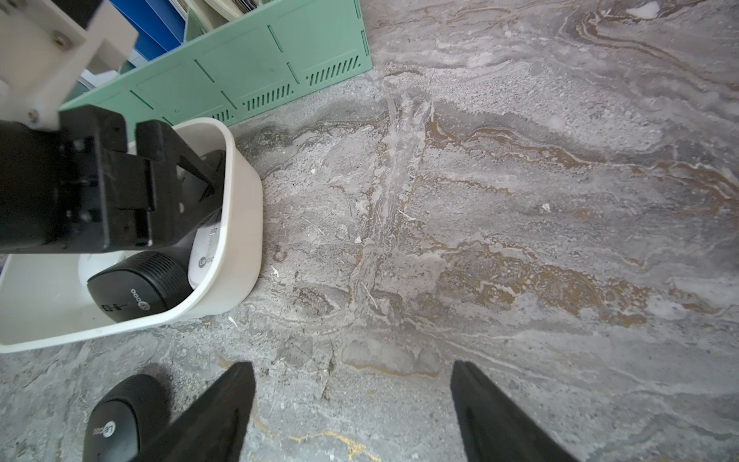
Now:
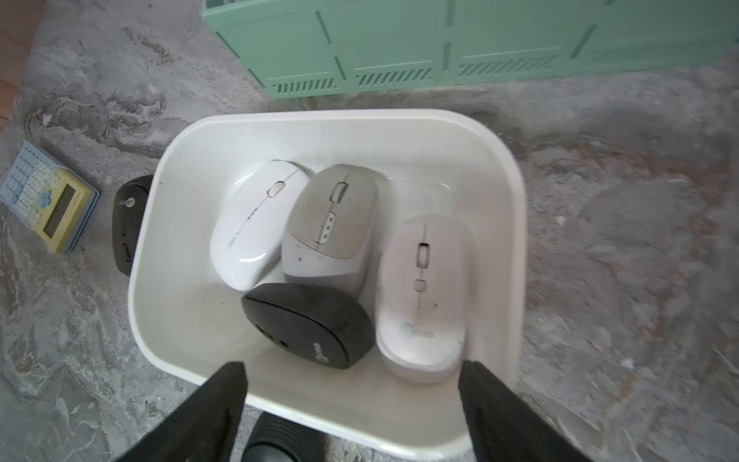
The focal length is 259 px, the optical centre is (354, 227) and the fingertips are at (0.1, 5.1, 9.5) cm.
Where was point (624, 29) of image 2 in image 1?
[306, 61]
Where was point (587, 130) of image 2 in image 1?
[321, 118]
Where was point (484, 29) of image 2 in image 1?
[234, 79]
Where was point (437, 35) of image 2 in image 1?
[212, 88]
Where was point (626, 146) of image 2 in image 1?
[340, 120]
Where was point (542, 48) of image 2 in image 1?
[276, 81]
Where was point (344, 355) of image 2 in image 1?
[156, 293]
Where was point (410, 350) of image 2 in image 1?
[202, 275]
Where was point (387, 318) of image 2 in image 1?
[191, 261]
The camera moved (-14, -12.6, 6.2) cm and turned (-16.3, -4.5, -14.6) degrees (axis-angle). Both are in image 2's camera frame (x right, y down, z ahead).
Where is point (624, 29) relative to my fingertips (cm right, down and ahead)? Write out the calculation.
Match in image 1: (306, 61)
Lens distortion: small
Corrected for the turn = (306, 61) rotated by (16.3, 4.5, 14.6) degrees = (382, -75)
Disparity in x = 382 - 624 = -242 px
Pixels from centre = 382 - 354 = 28 px
Depth = (focal length · move right - pixels from centre · move ahead) / disparity = (259 · (-14) - 28 · 6.2) / (-242) = (-3626 - 173.6) / (-242) = -3799.6 / (-242) = 15.7 cm
Right of the camera ≈ 16.4 cm
Down from the camera ≈ -11.2 cm
From the fingertips = (right, down, depth) - fingertips = (16.4, -11.2, 15.7) - (0.1, 5.1, 9.5) = (16.3, -16.3, 6.2) cm
Would closing now pinch that exact spot? no
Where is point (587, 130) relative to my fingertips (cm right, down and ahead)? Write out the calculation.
Match in image 1: (321, 118)
Lens distortion: small
Corrected for the turn = (321, 118) rotated by (16.3, 4.5, 14.6) degrees = (381, 14)
Disparity in x = 381 - 587 = -206 px
Pixels from centre = 381 - 354 = 27 px
Depth = (focal length · move right - pixels from centre · move ahead) / disparity = (259 · (-14) - 27 · 6.2) / (-206) = (-3626 - 167.4) / (-206) = -3793.4 / (-206) = 18.4 cm
Right of the camera ≈ 16.7 cm
Down from the camera ≈ -6.5 cm
From the fingertips = (right, down, depth) - fingertips = (16.7, -6.5, 18.4) - (0.1, 5.1, 9.5) = (16.6, -11.6, 8.9) cm
Would closing now pinch that exact spot? no
